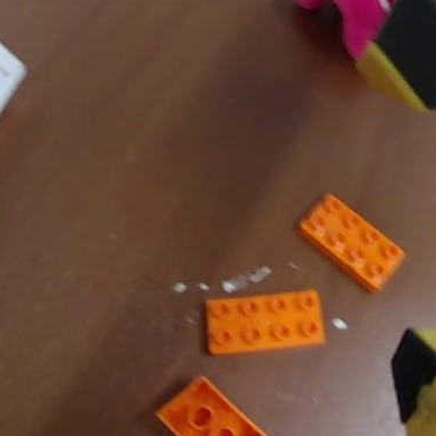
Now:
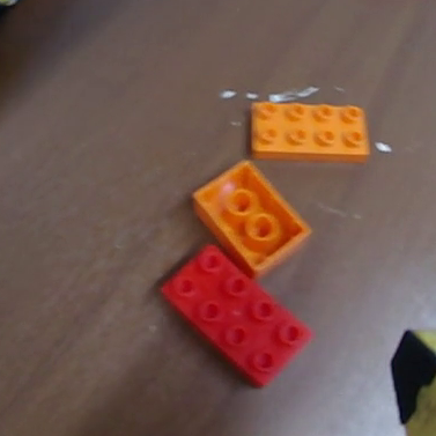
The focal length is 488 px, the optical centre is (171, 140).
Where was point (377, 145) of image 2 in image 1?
[333, 322]
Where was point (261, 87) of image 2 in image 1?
[214, 274]
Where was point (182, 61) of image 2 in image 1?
[131, 253]
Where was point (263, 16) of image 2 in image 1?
[210, 186]
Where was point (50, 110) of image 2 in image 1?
[7, 315]
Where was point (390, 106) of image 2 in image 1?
[346, 277]
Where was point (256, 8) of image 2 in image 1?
[202, 176]
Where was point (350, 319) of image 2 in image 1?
out of view
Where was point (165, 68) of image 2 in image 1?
[115, 263]
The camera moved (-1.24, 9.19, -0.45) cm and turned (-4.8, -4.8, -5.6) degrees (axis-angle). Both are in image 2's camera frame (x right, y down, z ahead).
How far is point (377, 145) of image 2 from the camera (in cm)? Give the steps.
Same point in image 1: (333, 322)
Lens distortion: too large to triangulate
Depth ≈ 26.1 cm
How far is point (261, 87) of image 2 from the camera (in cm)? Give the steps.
Same point in image 1: (214, 274)
Lens distortion: too large to triangulate
Depth ≈ 28.8 cm
